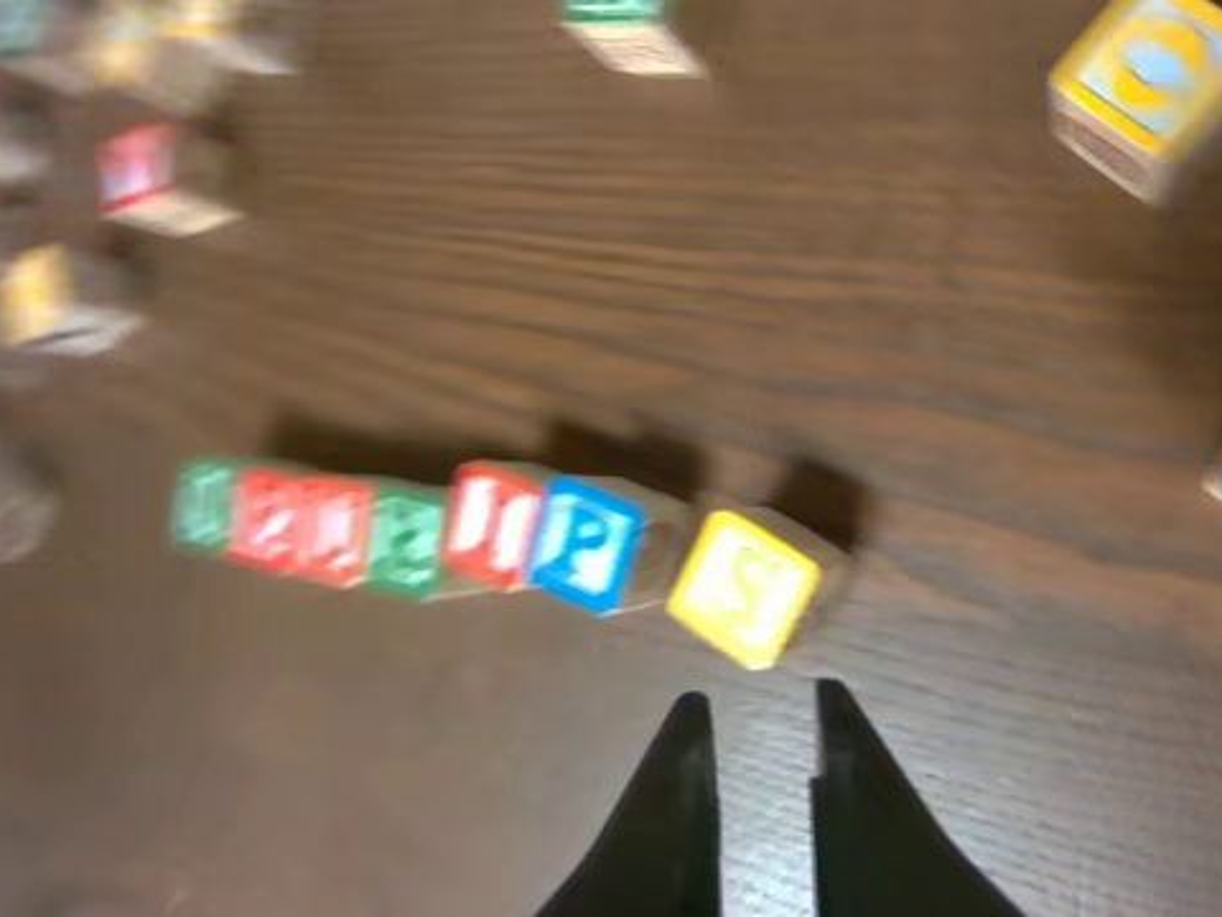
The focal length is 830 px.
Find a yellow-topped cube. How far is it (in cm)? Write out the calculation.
Location: (749, 582)
Opposite edges: (689, 559), (797, 621)
Size in the image = sqrt((797 - 689)^2 + (621 - 559)^2) = 125 px
Real size: about 3.1 cm
Distance = focal length * real size / size in the image = 830 * 3.1 / 125 = 20.6 cm
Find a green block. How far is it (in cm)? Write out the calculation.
Location: (204, 485)
Opposite edges: (197, 548), (209, 459)
Size in the image = sqrt((209 - 197)^2 + (548 - 459)^2) = 90 px
Real size: about 3.0 cm
Distance = focal length * real size / size in the image = 830 * 3.0 / 90 = 27.7 cm
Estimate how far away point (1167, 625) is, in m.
0.192
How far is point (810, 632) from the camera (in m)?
0.226
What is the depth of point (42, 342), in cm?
33.7
